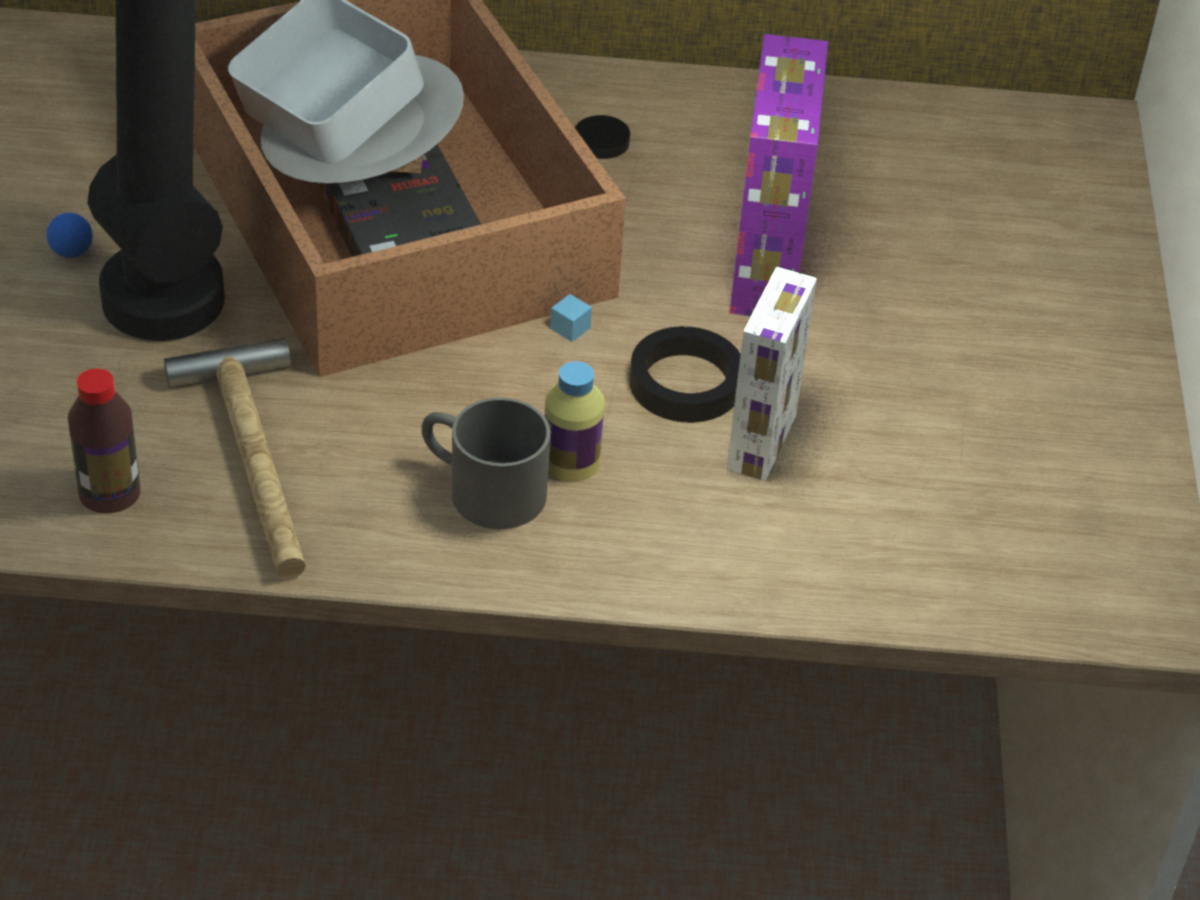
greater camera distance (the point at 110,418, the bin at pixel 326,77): The bin at pixel 326,77
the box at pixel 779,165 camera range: 7.0 ft
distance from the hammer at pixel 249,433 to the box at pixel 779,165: 1.7 ft
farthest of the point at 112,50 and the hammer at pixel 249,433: The point at 112,50
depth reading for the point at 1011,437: 7.1 ft
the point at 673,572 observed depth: 6.7 ft
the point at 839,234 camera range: 7.8 ft
